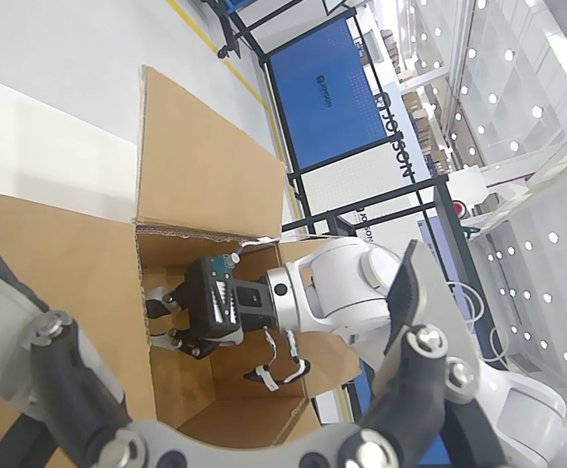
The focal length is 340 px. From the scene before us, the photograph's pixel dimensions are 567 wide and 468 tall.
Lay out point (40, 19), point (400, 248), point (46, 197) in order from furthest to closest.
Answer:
point (400, 248)
point (40, 19)
point (46, 197)

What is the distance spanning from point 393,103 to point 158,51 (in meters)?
2.390

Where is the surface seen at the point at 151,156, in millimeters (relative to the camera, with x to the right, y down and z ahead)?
(-103, -61, 253)

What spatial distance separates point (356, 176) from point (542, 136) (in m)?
2.677

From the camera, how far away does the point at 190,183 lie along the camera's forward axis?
0.300 metres

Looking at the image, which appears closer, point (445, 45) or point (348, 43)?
point (348, 43)

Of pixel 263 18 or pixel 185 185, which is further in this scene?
pixel 263 18

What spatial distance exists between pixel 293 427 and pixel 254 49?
3797 millimetres

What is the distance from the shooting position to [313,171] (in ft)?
11.340

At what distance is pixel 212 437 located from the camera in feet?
1.302

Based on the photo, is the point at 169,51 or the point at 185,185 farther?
the point at 169,51

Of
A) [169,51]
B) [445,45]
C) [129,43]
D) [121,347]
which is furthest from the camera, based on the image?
[445,45]

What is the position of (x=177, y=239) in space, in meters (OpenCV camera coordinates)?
(-0.105, 0.006, 0.325)

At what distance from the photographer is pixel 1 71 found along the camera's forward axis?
0.910m

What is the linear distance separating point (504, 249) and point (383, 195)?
5353 mm

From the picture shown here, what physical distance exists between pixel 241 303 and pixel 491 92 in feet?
18.447

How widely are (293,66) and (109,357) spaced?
3922 millimetres

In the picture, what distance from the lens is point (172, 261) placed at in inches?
16.97

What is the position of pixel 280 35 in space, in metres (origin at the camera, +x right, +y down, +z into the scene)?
(-0.025, -2.110, 3.516)

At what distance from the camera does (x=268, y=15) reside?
10.260 ft

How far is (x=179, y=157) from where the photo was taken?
28.5 cm

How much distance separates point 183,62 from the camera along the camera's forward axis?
6.719ft

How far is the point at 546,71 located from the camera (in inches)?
147.92
